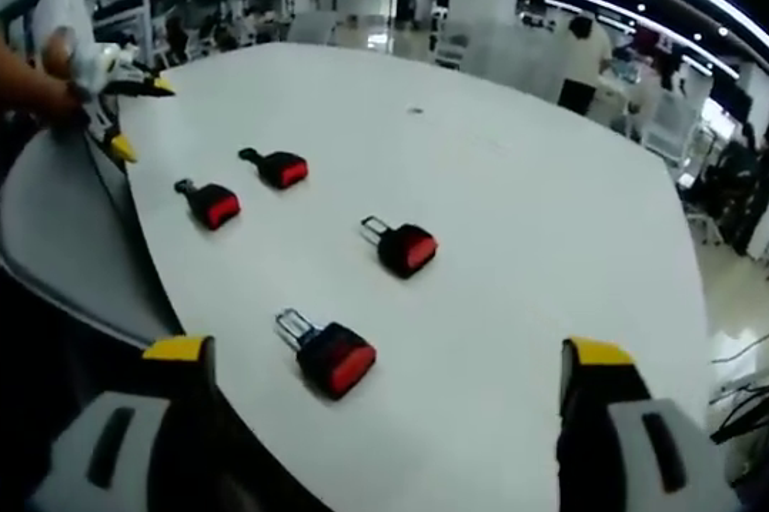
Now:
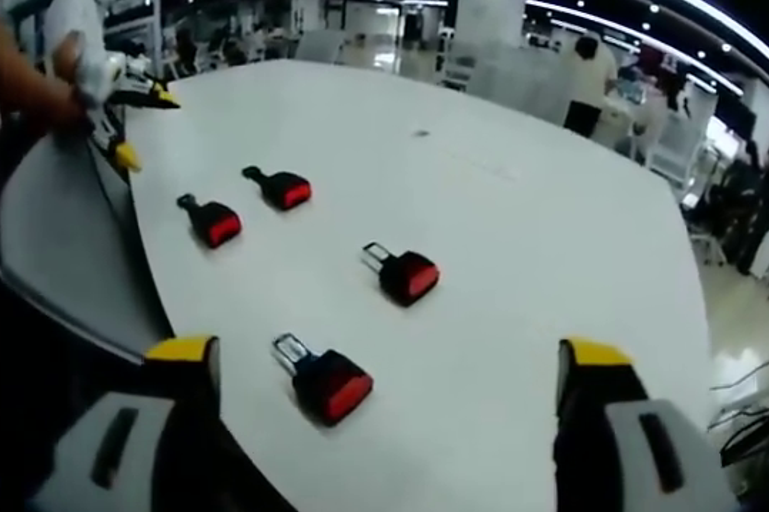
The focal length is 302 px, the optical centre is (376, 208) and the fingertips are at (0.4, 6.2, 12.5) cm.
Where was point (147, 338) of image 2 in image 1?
[149, 321]
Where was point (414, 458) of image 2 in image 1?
[419, 431]
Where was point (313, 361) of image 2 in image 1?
[316, 335]
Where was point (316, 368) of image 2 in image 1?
[319, 342]
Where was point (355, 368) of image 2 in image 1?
[358, 339]
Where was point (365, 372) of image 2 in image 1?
[368, 343]
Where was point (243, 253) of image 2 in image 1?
[242, 232]
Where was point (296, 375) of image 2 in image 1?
[299, 350]
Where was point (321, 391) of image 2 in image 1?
[325, 364]
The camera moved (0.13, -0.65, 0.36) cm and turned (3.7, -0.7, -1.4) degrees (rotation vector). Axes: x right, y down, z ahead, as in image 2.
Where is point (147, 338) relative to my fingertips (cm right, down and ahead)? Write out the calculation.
In image 1: (149, 321)
Lens distortion: too large to triangulate
Depth ≈ 20.1 cm
Right of the camera ≈ -21.3 cm
Down from the camera ≈ 12.2 cm
From the fingertips = (right, down, depth) - fingertips = (-21.3, 12.2, 20.1) - (0.4, 6.2, 12.5) = (-21.7, 6.0, 7.6) cm
Between the fingers? no
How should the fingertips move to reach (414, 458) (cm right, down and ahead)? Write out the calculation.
In image 1: (419, 431)
Lens distortion: too large to triangulate
Depth ≈ 16.6 cm
Right of the camera ≈ 2.8 cm
Down from the camera ≈ 18.7 cm
From the fingertips = (right, down, depth) - fingertips = (2.8, 18.7, 16.6) - (0.4, 6.2, 12.5) = (2.4, 12.5, 4.1) cm
Between the fingers? no
